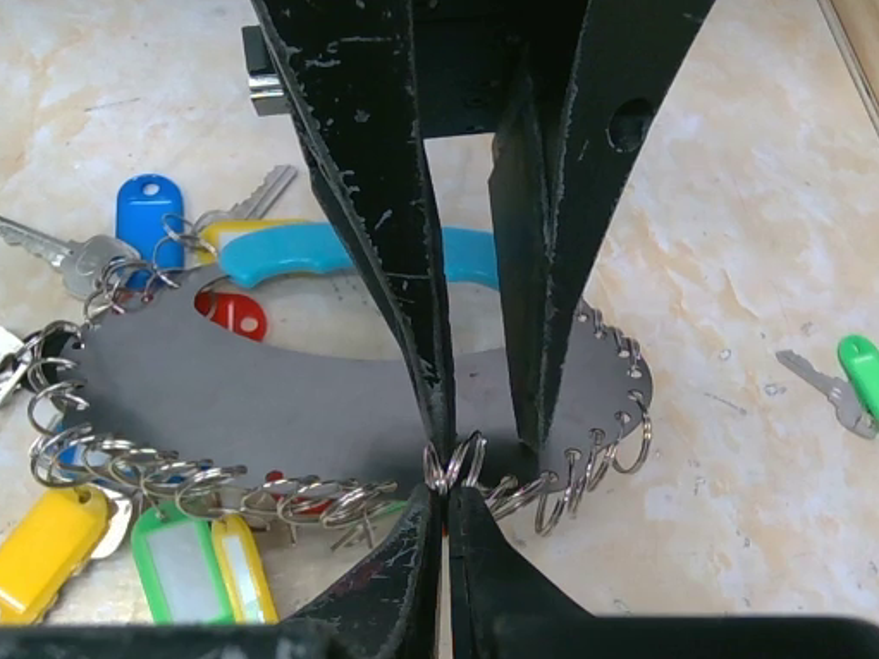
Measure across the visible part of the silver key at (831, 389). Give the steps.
Actual size ~ 4.7 cm
Endpoints: (796, 353), (875, 435)
Apparent size = sqrt((875 - 796)**2 + (435 - 353)**2) = 114 px
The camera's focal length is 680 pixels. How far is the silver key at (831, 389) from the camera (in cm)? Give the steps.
Distance = focal length * actual size / apparent size = 680 * 4.7 / 114 = 28.0 cm
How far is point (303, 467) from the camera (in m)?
0.168
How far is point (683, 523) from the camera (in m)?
0.249
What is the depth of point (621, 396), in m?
0.178
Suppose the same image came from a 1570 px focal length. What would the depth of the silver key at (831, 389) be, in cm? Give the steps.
Distance = focal length * actual size / apparent size = 1570 * 4.7 / 114 = 64.7 cm
